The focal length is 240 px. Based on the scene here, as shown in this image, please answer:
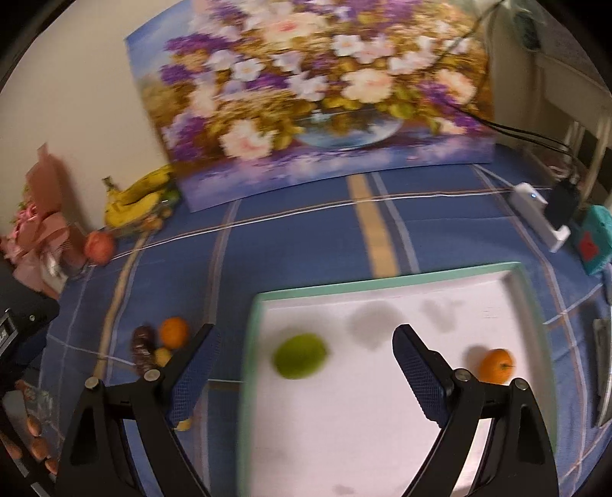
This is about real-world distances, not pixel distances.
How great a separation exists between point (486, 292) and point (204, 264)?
0.360 meters

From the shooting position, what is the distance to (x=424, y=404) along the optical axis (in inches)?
2.77

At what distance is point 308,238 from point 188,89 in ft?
0.989

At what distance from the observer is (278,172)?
357mm

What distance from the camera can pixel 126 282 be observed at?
33.9 cm

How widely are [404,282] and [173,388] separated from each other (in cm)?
20.6

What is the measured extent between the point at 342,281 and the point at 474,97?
38.0 centimetres

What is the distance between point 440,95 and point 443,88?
0.015 meters

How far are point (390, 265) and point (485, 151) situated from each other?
32.1cm

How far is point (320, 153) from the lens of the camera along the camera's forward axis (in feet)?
1.099

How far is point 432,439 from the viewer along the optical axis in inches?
5.35

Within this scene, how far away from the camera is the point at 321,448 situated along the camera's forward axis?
15.7cm

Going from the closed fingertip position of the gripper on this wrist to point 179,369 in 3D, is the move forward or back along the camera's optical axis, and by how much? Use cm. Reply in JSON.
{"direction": "back", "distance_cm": 5.7}

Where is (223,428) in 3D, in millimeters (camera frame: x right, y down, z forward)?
(-81, 167, 182)

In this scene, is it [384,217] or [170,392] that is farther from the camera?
[384,217]

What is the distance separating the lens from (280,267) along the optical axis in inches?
10.98

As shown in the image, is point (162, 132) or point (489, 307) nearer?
point (489, 307)

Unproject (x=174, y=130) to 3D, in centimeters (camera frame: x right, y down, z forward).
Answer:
(-21.4, -21.8, 29.7)

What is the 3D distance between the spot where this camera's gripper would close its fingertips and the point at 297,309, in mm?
113

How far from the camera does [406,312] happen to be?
213 millimetres

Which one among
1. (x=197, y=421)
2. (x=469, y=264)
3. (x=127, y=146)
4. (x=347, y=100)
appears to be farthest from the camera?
(x=127, y=146)

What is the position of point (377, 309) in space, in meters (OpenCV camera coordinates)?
(0.072, 0.046, 0.223)

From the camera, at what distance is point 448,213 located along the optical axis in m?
0.269

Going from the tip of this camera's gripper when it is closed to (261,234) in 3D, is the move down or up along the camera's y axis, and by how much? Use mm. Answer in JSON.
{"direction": "up", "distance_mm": 75}

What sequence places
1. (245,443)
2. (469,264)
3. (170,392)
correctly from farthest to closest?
(469,264)
(245,443)
(170,392)

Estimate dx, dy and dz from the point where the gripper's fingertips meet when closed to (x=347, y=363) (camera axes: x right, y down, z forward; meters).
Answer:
(0.038, 0.056, 0.070)

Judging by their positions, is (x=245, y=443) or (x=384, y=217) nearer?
(x=245, y=443)
